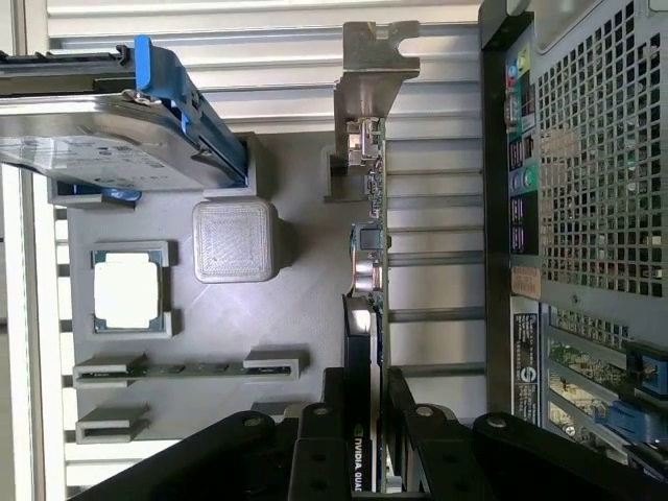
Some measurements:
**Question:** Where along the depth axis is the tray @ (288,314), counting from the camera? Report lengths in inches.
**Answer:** I'd say 11.1 in.

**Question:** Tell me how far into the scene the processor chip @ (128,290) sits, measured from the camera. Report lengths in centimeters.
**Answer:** Estimated at 26.8 cm.

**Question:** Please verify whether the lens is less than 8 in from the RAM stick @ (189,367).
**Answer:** No

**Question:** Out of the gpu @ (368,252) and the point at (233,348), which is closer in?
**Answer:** The closer one is the gpu @ (368,252).

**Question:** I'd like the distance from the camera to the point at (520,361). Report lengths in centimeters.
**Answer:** Maybe 27.0 cm.

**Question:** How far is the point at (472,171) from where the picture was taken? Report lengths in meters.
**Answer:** Approximately 0.286 m.

